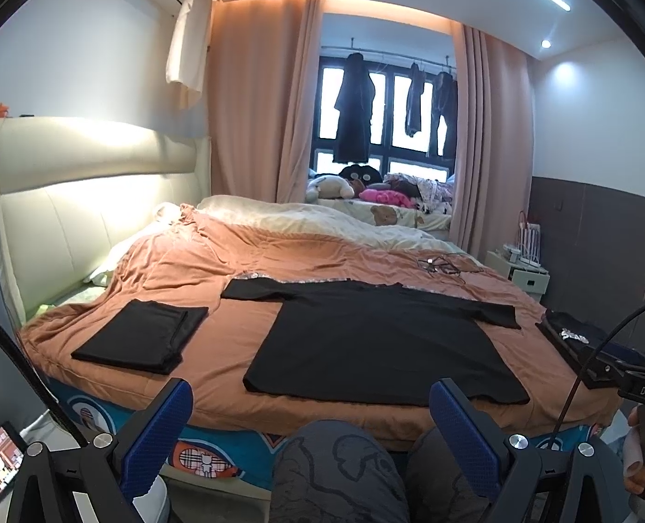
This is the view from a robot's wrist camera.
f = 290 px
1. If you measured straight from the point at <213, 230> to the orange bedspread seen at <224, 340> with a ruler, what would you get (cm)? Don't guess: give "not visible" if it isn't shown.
78.5 centimeters
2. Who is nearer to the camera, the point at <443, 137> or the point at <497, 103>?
The point at <497, 103>
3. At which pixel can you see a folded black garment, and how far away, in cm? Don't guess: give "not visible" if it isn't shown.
<142, 334>, 50.6 centimeters
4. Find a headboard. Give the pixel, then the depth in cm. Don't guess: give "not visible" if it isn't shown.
<89, 206>, 75.1 centimeters
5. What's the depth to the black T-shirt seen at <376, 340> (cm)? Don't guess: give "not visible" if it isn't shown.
59.6 centimeters
